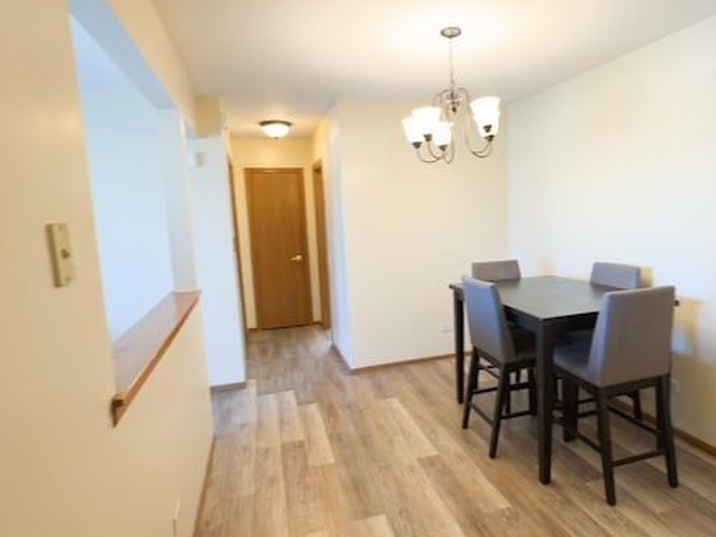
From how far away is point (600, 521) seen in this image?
78.6 inches

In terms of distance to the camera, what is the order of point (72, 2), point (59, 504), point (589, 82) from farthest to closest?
point (589, 82) > point (72, 2) > point (59, 504)

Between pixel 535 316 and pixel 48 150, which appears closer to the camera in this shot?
pixel 48 150

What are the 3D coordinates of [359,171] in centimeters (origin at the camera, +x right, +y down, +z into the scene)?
(3, -84, 401)

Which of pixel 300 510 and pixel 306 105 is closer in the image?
pixel 300 510

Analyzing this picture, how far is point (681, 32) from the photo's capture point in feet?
7.95

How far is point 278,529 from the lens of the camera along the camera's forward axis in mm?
2217

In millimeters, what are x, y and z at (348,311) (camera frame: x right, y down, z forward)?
(-68, 389, 4188)

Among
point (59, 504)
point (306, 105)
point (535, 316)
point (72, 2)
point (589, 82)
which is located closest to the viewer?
point (59, 504)

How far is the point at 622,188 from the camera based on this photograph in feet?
9.64

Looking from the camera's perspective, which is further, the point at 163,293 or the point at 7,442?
the point at 163,293

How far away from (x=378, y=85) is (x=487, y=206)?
157 cm

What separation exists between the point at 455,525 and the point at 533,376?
49.3 inches

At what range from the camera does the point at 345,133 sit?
3.96 m

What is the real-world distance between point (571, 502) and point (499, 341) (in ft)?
2.86

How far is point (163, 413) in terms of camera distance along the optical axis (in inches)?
70.1

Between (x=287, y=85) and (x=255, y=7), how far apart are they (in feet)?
4.18

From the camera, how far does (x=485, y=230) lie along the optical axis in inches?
172

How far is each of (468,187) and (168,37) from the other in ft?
8.84

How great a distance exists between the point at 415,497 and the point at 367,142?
2.81 meters

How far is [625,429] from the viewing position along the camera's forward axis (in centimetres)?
276

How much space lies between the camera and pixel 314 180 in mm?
5807

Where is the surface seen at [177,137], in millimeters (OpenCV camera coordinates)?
(-975, -720, 2677)
